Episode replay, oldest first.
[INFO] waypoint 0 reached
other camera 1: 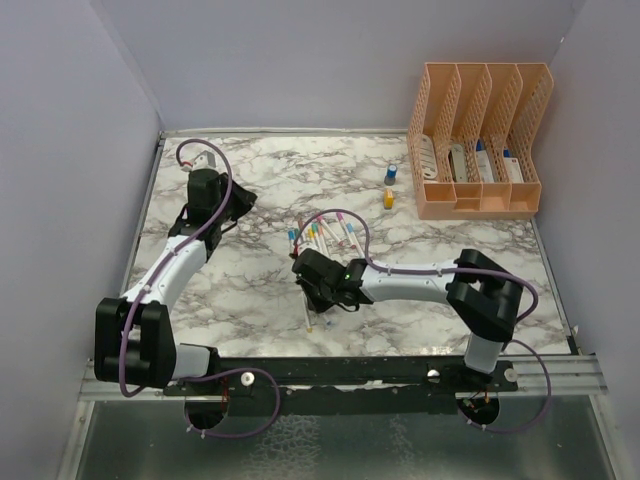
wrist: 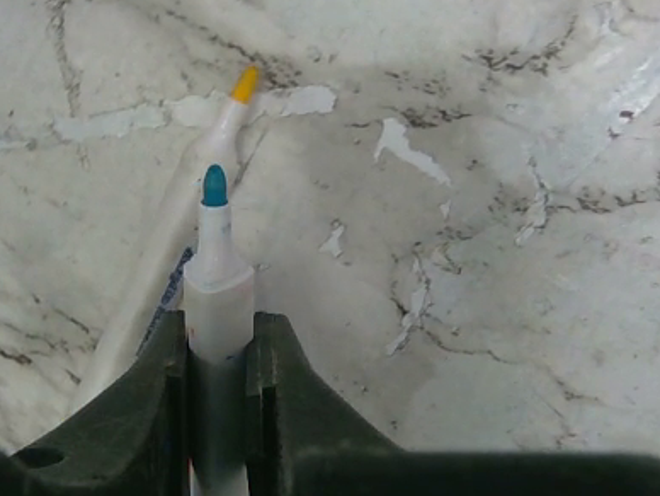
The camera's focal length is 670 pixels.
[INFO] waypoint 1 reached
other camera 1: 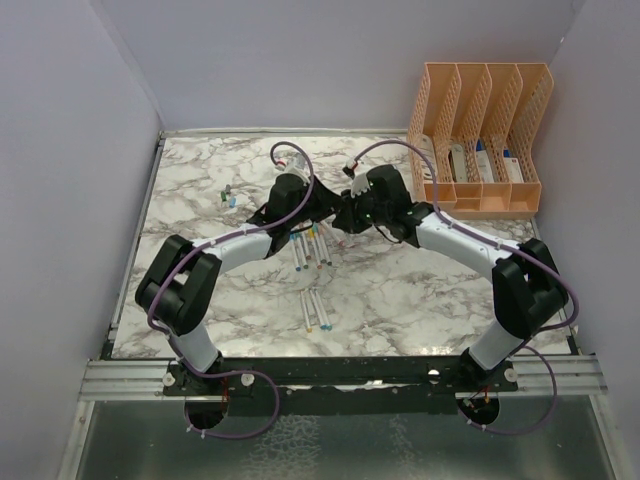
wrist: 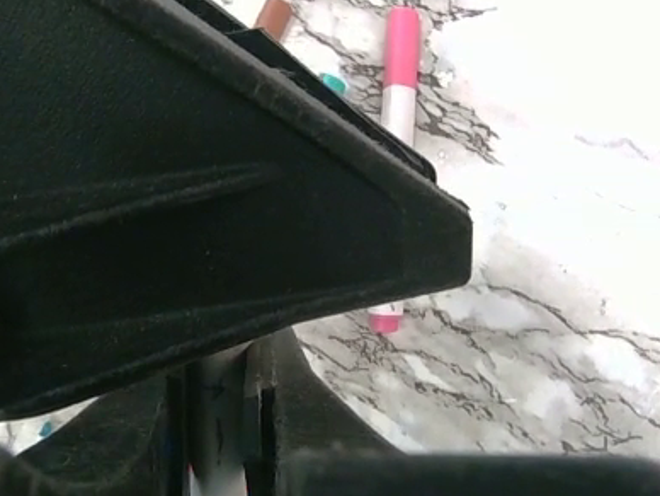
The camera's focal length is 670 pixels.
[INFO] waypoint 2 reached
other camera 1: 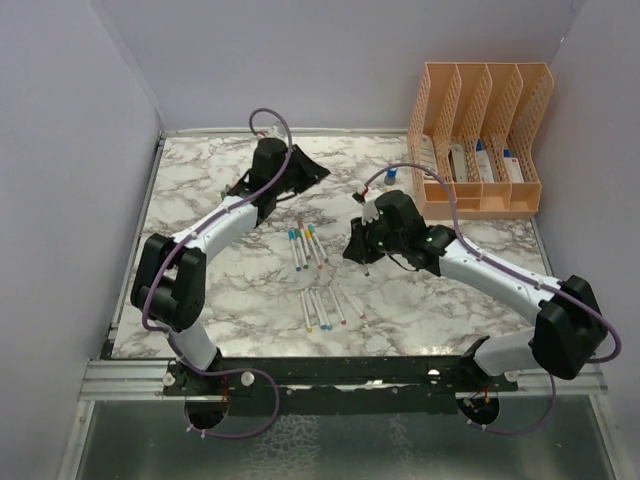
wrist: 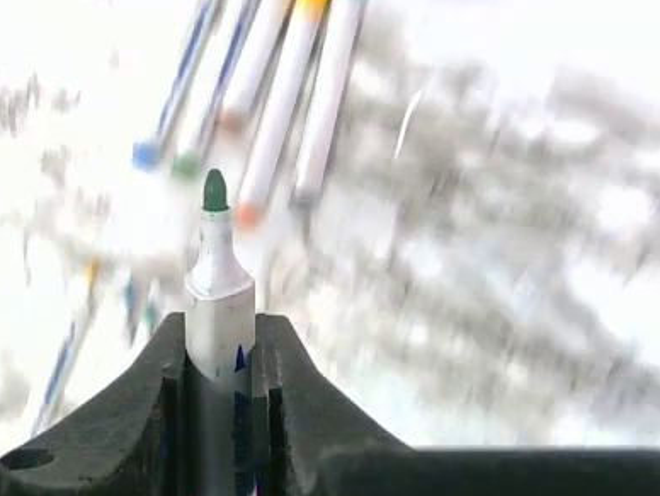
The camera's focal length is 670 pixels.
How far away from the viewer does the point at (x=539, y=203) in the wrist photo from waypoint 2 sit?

10.4 inches

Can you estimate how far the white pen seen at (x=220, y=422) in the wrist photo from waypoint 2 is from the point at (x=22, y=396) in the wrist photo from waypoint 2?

9.8 inches

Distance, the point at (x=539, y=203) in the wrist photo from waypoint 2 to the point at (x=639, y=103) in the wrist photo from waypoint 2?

1.9 inches

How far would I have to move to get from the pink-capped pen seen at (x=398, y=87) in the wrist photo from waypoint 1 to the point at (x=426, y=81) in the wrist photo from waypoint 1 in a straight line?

0.6 inches

